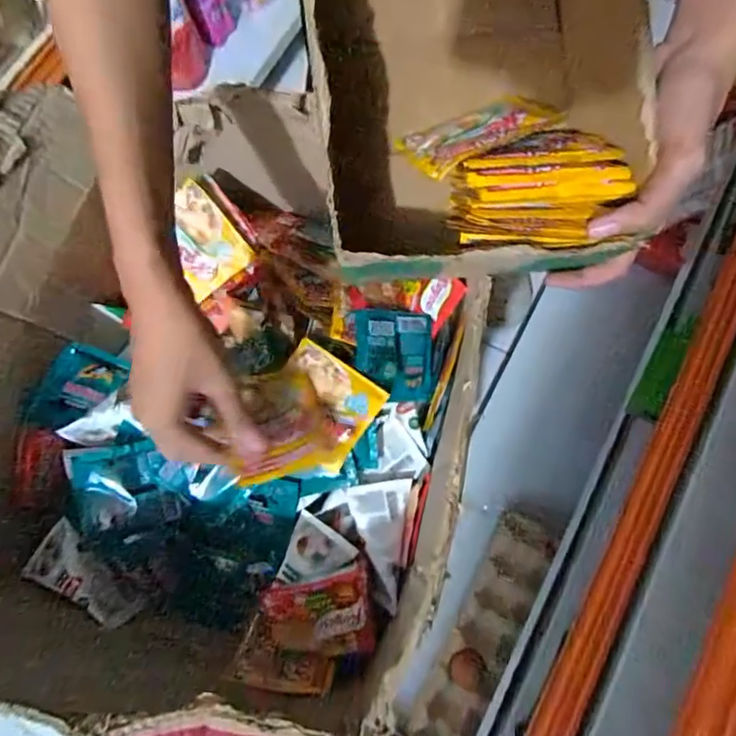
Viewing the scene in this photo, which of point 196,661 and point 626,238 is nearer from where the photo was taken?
point 626,238

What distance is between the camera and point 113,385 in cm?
50.0

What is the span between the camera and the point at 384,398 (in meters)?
0.442

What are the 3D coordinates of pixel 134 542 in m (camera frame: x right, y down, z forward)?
(-0.200, 0.149, 0.470)

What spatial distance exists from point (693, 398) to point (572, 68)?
24.6 centimetres

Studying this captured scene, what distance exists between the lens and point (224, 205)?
479 mm

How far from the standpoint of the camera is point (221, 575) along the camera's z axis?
18.53 inches

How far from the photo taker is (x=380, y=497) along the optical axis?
454 mm

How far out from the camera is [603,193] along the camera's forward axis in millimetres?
277

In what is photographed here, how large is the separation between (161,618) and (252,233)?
0.344 meters

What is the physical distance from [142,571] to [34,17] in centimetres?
72.0

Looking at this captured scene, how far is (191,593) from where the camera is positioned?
0.470 metres

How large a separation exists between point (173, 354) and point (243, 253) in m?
0.199

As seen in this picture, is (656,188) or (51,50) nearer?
(656,188)

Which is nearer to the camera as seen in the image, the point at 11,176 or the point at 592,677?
the point at 592,677

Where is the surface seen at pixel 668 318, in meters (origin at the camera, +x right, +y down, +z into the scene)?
(0.308, -0.051, 0.525)

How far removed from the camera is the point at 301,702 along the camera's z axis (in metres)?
0.411

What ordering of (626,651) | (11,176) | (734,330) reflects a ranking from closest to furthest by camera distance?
(626,651), (734,330), (11,176)

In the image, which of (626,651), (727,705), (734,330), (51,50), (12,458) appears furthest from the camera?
(51,50)

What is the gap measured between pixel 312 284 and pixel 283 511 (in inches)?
7.86

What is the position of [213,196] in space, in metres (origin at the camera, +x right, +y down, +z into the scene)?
(-0.137, -0.153, 0.475)

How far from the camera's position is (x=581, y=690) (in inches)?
13.15

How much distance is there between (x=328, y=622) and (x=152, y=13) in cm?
41.9
